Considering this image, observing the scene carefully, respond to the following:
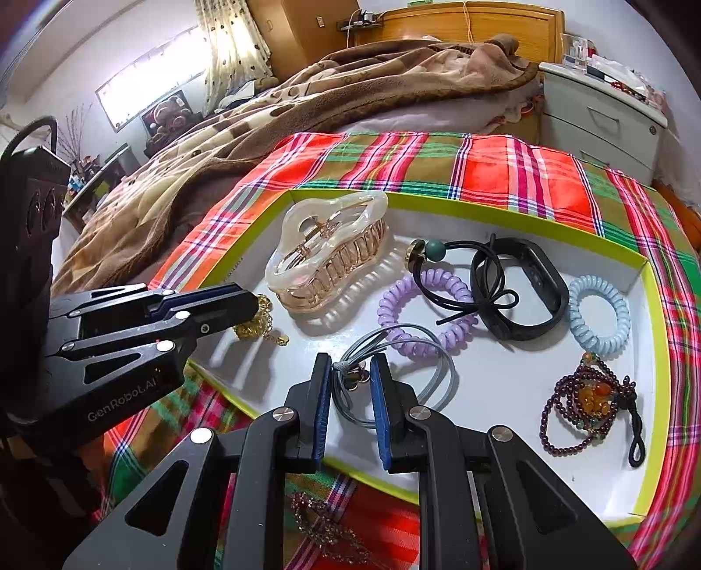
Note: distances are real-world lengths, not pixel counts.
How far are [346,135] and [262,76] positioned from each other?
2.33 m

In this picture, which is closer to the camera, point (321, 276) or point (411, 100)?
point (321, 276)

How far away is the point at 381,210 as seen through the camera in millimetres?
153

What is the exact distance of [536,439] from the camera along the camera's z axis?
0.293ft

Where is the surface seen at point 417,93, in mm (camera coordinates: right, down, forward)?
(136, -399, 414)

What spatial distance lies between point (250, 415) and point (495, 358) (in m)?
0.12

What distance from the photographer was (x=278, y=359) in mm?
150

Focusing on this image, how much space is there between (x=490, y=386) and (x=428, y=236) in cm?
10.5

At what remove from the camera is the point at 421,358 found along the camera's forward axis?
12.9cm

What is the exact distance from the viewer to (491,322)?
0.12 meters

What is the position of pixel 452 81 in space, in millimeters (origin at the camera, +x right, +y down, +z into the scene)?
(236, -483, 437)

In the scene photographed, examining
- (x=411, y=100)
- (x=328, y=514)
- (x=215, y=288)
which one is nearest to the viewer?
(x=328, y=514)

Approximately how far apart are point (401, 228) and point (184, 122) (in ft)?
7.07

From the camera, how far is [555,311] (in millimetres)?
114

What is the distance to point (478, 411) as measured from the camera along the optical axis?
0.11 meters

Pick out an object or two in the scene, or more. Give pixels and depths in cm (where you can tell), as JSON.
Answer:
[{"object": "grey hair tie", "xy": [340, 366]}, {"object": "white tray", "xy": [517, 386], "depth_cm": 10.7}]

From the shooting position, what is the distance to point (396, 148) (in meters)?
0.27

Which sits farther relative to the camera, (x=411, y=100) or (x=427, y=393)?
(x=411, y=100)
